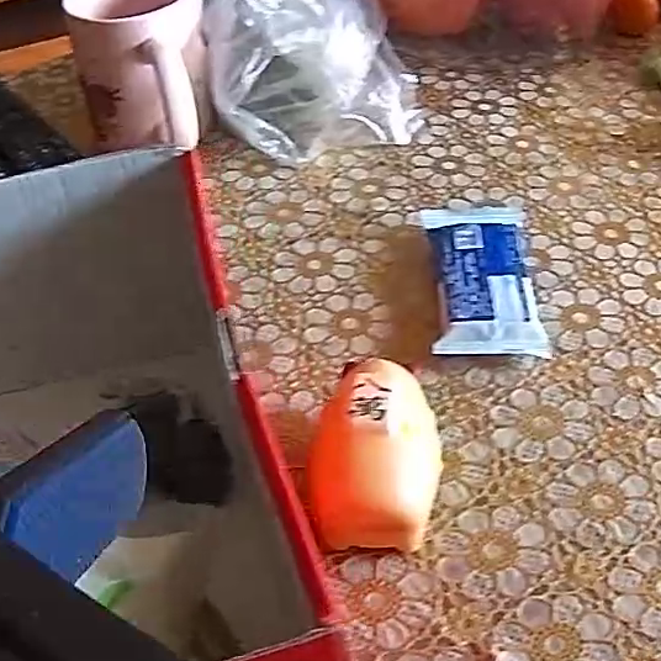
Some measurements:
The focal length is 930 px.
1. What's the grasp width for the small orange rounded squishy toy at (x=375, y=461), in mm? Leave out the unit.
49
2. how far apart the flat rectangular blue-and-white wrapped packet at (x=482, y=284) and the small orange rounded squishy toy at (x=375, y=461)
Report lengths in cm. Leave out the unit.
13.5
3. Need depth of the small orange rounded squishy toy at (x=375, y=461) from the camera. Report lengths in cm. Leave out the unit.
31.5
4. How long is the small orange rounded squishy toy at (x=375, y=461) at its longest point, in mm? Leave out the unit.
73
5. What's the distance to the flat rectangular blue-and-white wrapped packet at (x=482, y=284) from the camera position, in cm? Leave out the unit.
43.2
